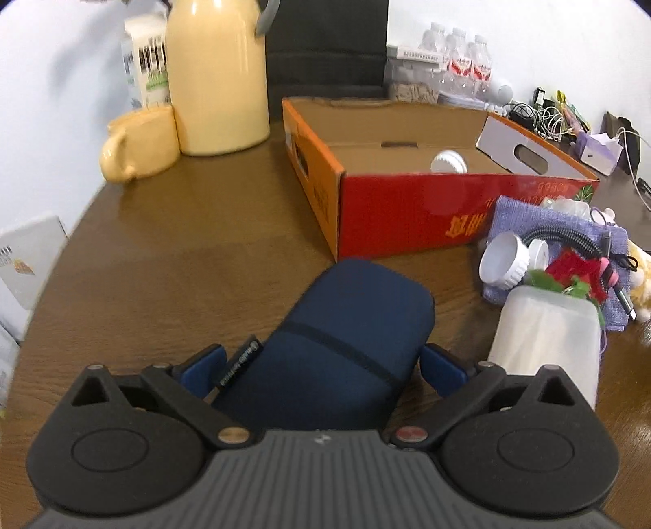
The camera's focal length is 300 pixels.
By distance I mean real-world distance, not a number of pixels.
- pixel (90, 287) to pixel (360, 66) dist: 0.52 m
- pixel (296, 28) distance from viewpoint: 0.39 m
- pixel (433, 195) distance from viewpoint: 0.19 m
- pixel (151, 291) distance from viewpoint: 0.20 m
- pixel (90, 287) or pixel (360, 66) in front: pixel (90, 287)
